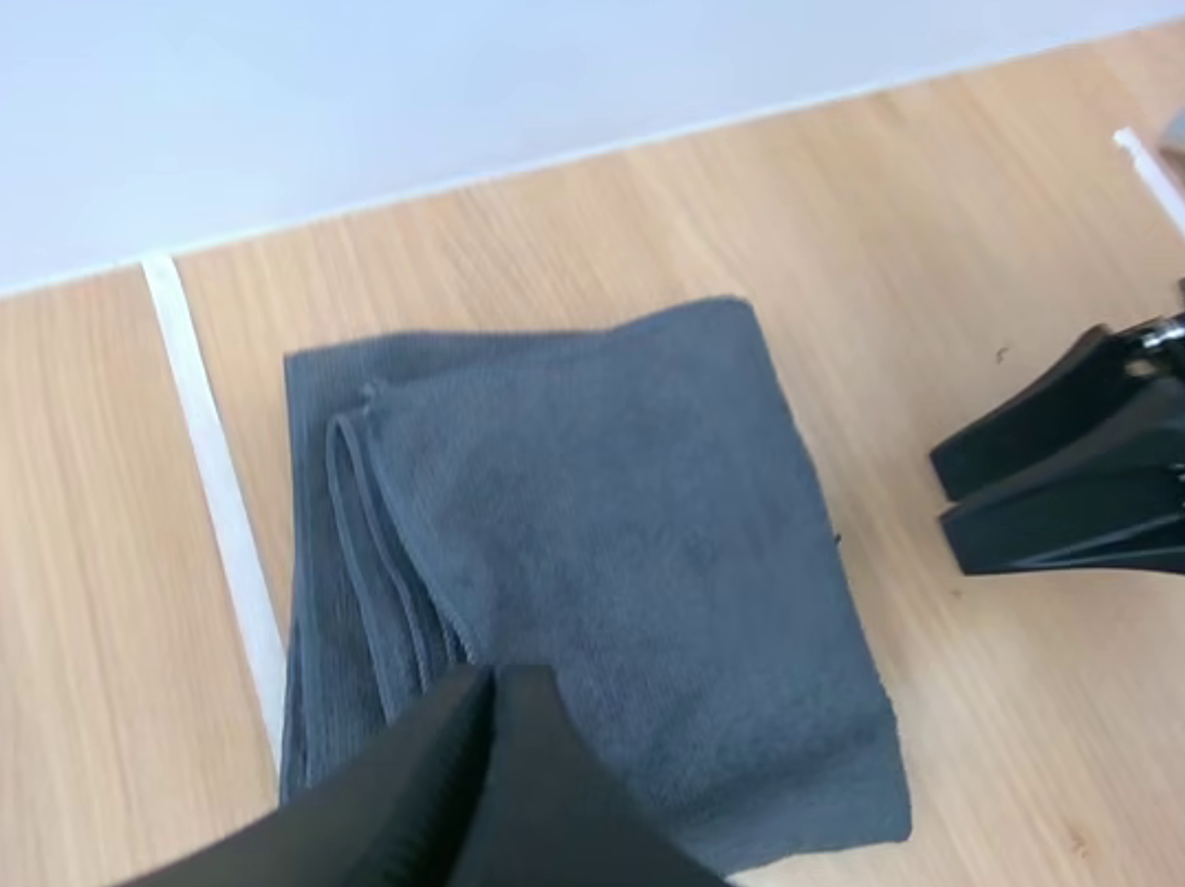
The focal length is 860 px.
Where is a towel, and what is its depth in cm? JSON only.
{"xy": [578, 555], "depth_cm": 30.9}
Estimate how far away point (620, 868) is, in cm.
6.4
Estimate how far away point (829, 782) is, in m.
0.29
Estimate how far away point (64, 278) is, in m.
0.33
